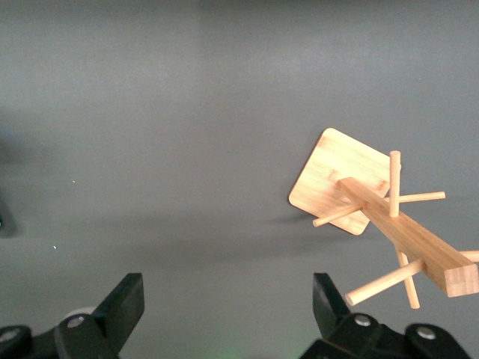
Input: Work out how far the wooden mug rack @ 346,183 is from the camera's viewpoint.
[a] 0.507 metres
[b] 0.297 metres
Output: a
